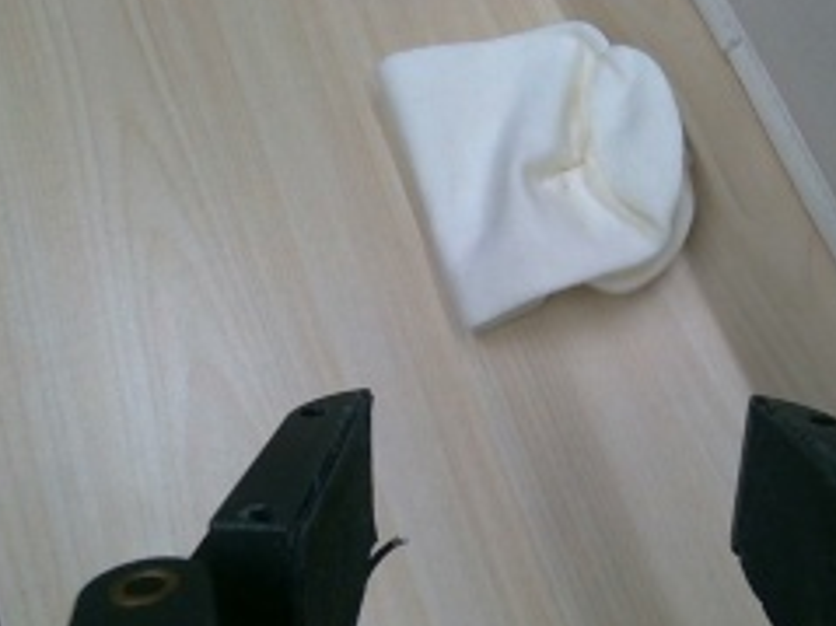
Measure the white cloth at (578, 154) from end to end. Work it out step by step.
Actual size ≈ 7.3 cm
Edges: (417, 196), (681, 128)
Apparent size = √((681 − 417)² + (196 − 128)²) = 273 px
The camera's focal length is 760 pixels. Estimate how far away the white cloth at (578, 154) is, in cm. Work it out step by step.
Depth = focal length × actual size ÷ apparent size = 760 × 7.3 ÷ 273 = 20.3 cm
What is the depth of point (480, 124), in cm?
21.6
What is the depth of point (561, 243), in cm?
20.5
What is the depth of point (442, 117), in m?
0.218
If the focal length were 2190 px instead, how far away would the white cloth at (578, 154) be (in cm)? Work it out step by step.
Depth = focal length × actual size ÷ apparent size = 2190 × 7.3 ÷ 273 = 58.6 cm
